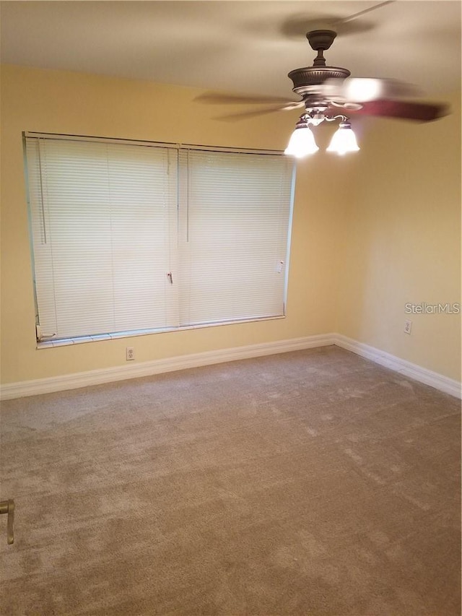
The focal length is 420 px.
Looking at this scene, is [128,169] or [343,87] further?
[128,169]

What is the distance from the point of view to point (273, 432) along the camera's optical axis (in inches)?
113

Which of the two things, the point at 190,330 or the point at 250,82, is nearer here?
the point at 250,82

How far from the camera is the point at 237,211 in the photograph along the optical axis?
149 inches

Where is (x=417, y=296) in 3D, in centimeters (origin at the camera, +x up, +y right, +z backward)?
(10, 162, -370)

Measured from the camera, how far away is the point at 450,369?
347 cm

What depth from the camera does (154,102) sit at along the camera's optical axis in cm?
321

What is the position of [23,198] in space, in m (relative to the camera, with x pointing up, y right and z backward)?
(0.76, -1.44, -2.95)

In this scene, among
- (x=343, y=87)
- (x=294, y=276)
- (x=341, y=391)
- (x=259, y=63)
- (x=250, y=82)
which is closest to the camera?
(x=343, y=87)

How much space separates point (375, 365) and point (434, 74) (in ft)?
8.02

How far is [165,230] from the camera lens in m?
3.52

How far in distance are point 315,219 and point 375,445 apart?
2290 mm

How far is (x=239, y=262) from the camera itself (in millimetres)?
3926

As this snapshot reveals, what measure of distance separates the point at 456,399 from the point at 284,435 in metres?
1.54

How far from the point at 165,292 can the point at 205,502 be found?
1.90m

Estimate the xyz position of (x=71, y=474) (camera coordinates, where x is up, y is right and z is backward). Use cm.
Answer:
(-93, -90, -239)

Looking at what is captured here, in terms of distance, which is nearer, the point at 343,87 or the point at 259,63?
the point at 343,87

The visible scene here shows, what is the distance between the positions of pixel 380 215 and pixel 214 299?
1.75m

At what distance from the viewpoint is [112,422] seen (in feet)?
9.60

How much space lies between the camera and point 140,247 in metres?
3.45

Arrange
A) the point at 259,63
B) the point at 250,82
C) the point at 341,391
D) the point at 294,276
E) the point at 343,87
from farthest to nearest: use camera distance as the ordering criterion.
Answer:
the point at 294,276 > the point at 341,391 > the point at 250,82 > the point at 259,63 > the point at 343,87

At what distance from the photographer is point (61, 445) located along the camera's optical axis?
8.70ft

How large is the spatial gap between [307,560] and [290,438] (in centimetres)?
96
